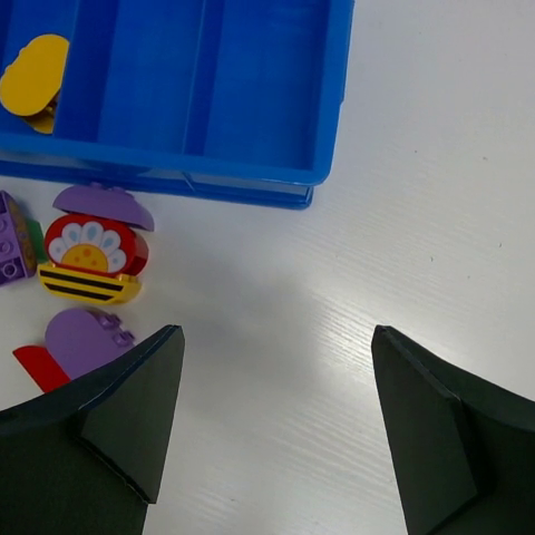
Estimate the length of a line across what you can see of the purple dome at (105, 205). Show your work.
True span ≈ 2.0 cm
Edges: (103, 217), (110, 189)
Apparent span = √((110 − 103)² + (217 − 189)²) = 29 px
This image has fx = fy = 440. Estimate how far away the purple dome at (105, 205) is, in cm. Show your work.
Depth = focal length × true span / apparent span = 440 × 2.0 / 29 = 30.3 cm
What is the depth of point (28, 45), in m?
0.303
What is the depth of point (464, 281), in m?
0.330
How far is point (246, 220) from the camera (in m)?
0.331
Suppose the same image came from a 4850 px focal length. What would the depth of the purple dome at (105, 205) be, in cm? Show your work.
Depth = focal length × true span / apparent span = 4850 × 2.0 / 29 = 334.5 cm
